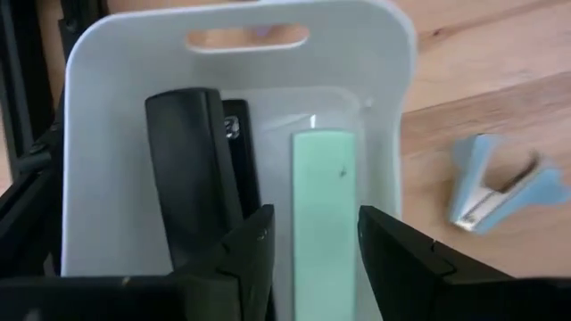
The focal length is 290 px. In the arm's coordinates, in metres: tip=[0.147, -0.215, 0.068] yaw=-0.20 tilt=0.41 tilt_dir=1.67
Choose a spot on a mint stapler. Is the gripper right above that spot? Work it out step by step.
Mint stapler: pixel (323, 209)
Where the gripper would land: (316, 206)
Error right in the picture ~ 0.003 m
Error up in the picture ~ -0.001 m
Picture right, in the arm's axes = (cos(yaw), sin(yaw)) = (cos(-0.20), sin(-0.20)) = (0.980, -0.199)
Picture up, in the arm's axes = (-sin(yaw), cos(yaw)) = (0.199, 0.980)
Move = error right * picture right + error up * picture up = 0.003 * (0.980, -0.199) + (-0.001) * (0.199, 0.980) = (0.003, -0.002) m
Target = tip + move = (0.147, -0.215) + (0.003, -0.002) = (0.150, -0.217) m
Length of the move = sqrt(0.003**2 + (-0.002)**2) = 0.004 m
Lined up (within 0.02 m)? 0.004 < 0.02, so yes
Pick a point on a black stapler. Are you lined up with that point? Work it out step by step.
Black stapler: pixel (190, 169)
Where the gripper would land: (316, 206)
Error right in the picture ~ -0.058 m
Error up in the picture ~ 0.018 m
Picture right, in the arm's axes = (cos(yaw), sin(yaw)) = (cos(-0.20), sin(-0.20)) = (0.980, -0.199)
Picture up, in the arm's axes = (-sin(yaw), cos(yaw)) = (0.199, 0.980)
Move = error right * picture right + error up * picture up = -0.058 * (0.980, -0.199) + 0.018 * (0.199, 0.980) = (-0.053, 0.029) m
Target = tip + move = (0.147, -0.215) + (-0.053, 0.029) = (0.094, -0.186) m
Length of the move = sqrt((-0.053)**2 + 0.029**2) = 0.060 m
Lined up (within 0.02 m)? 0.060 >= 0.02, so no
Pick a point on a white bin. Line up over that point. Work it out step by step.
White bin: pixel (108, 178)
Where the gripper would land: (316, 206)
Error right in the picture ~ -0.097 m
Error up in the picture ~ 0.013 m
Picture right, in the arm's axes = (cos(yaw), sin(yaw)) = (cos(-0.20), sin(-0.20)) = (0.980, -0.199)
Picture up, in the arm's axes = (-sin(yaw), cos(yaw)) = (0.199, 0.980)
Move = error right * picture right + error up * picture up = -0.097 * (0.980, -0.199) + 0.013 * (0.199, 0.980) = (-0.092, 0.032) m
Target = tip + move = (0.147, -0.215) + (-0.092, 0.032) = (0.055, -0.183) m
Length of the move = sqrt((-0.092)**2 + 0.032**2) = 0.097 m
Lined up to begin with (within 0.02 m)? 0.097 >= 0.02, so no
